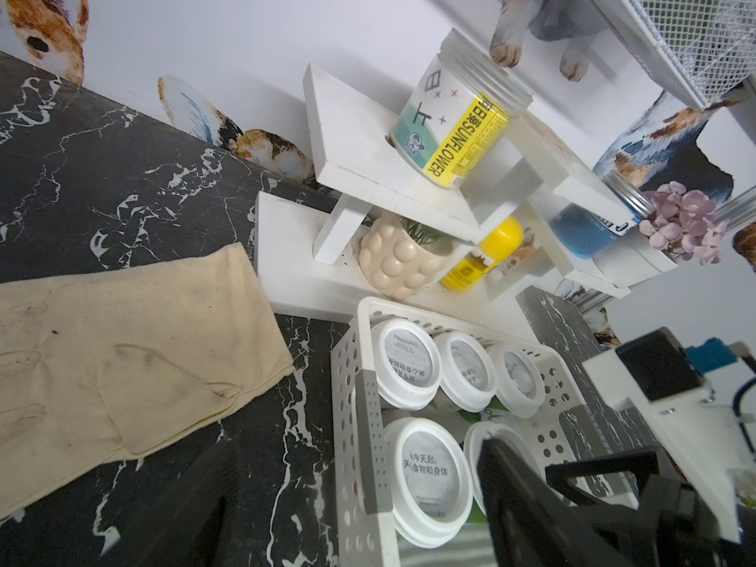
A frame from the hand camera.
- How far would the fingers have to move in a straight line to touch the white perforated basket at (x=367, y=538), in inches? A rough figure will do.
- 5 inches
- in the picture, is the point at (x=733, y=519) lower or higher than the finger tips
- lower
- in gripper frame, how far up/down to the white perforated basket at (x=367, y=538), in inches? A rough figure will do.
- 5 inches down
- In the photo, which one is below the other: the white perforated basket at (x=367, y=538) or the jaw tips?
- the white perforated basket at (x=367, y=538)
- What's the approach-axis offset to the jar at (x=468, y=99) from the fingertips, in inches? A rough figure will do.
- 8 inches
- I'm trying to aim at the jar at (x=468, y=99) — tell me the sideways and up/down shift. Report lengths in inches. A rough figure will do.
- 3 inches to the right, then 4 inches up
